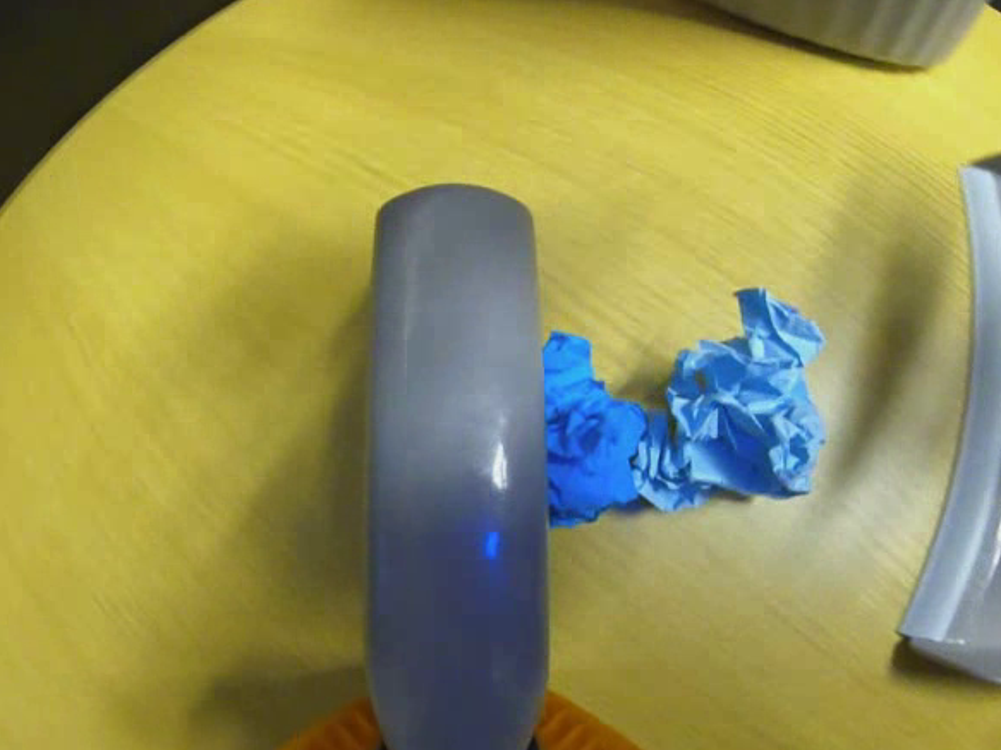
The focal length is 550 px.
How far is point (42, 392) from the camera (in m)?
0.194
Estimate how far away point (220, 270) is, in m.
0.179
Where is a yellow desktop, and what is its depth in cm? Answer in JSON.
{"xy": [188, 333], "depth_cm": 17.9}
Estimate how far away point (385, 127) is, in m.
0.176
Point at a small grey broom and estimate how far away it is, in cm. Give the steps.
Position in the image: (459, 471)
Opposite edges: (368, 619), (548, 619)
Apparent span = 548 - 368 = 180 px
Real span ≈ 3.5 cm
Distance from the camera = focal length * real span / apparent span = 550 * 3.5 / 180 = 10.7 cm
